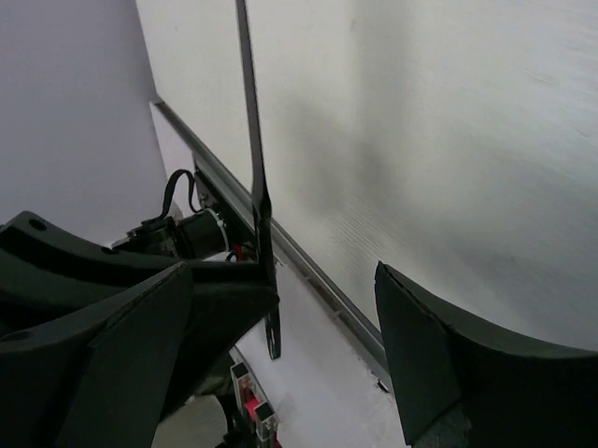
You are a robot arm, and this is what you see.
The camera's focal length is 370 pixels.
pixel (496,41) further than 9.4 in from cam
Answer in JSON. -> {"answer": false}
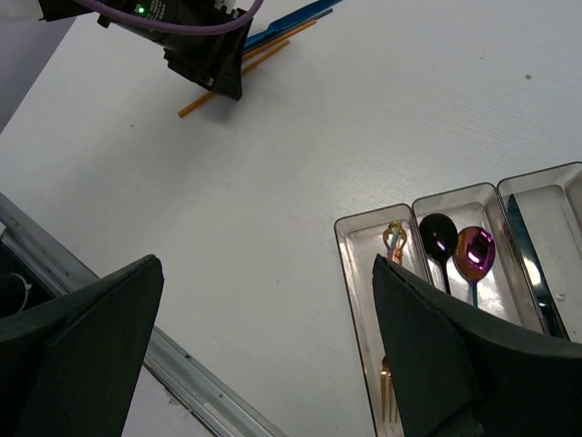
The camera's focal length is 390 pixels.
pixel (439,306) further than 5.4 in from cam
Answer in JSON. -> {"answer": false}
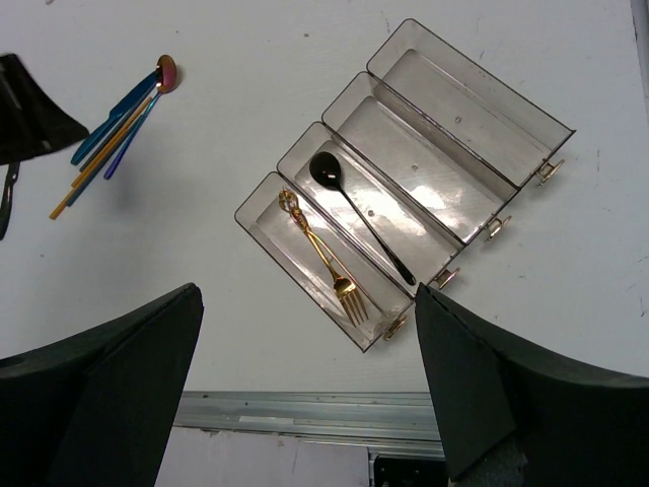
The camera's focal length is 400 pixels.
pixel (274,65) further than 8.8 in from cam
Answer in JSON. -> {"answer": true}
